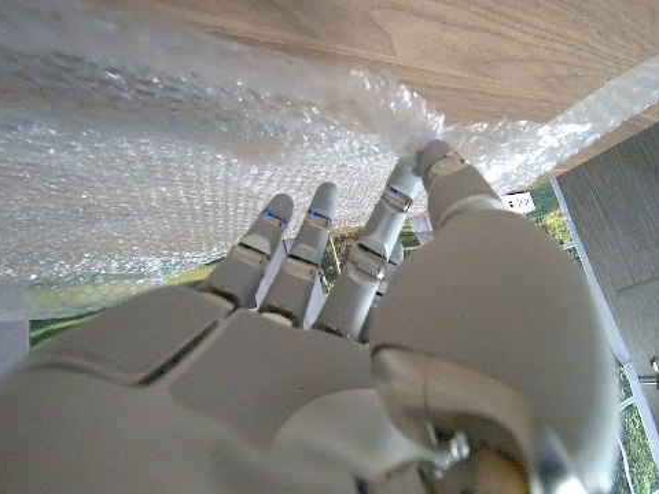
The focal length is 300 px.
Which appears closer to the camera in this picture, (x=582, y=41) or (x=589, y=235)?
(x=582, y=41)

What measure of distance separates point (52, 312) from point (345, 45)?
404 mm

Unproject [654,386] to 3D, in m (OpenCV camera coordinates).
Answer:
(1.704, 0.678, 1.341)

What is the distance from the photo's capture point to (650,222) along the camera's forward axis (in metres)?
1.250

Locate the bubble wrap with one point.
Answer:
(177, 151)

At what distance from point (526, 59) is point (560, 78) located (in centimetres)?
7.3

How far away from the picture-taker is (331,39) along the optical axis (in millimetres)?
178

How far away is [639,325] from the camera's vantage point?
4.480ft

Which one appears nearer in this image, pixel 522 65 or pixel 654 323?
pixel 522 65

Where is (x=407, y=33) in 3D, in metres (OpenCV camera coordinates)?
(0.049, -0.121, 0.186)

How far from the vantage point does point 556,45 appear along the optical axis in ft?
0.747

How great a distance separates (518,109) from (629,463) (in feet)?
2.749

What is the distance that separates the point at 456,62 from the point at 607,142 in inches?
20.41

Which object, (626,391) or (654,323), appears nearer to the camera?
(626,391)

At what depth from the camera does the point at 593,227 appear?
146.2 centimetres

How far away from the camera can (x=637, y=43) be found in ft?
0.821

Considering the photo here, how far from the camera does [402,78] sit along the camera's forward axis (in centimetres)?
22.1

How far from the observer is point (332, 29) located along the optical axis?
172 mm
